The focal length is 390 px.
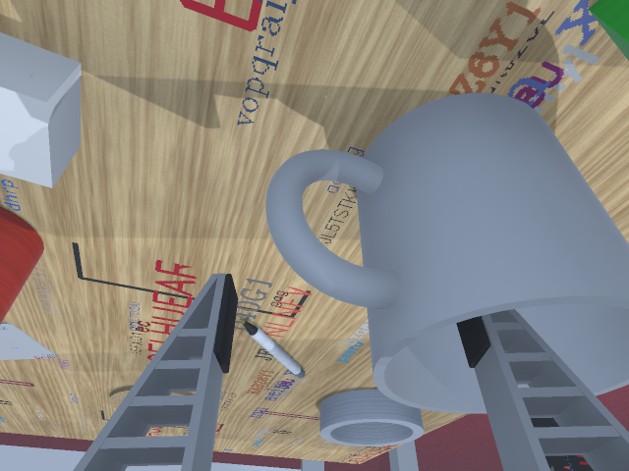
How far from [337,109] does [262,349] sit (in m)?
0.198

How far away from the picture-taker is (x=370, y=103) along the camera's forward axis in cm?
13.3

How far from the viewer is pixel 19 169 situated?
0.125m

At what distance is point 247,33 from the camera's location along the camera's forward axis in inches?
4.56

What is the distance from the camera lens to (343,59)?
12.1 centimetres

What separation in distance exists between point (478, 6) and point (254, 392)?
1.075 feet

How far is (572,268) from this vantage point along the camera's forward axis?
82 millimetres

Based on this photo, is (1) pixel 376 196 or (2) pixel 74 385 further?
(2) pixel 74 385

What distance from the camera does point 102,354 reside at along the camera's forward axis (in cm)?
28.9

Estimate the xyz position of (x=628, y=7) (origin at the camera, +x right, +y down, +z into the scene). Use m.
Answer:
(0.080, -0.058, 0.099)

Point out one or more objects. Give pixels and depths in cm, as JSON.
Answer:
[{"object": "mug", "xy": [465, 246], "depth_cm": 9.2}, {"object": "pen", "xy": [273, 349], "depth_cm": 26.5}]

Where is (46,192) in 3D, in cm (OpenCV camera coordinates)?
(-11.4, -1.8, 16.5)

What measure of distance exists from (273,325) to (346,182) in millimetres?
150

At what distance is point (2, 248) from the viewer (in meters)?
0.165

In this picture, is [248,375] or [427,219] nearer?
[427,219]

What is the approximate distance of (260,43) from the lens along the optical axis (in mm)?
118

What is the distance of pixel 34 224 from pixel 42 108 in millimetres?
95

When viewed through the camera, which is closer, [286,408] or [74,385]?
[74,385]
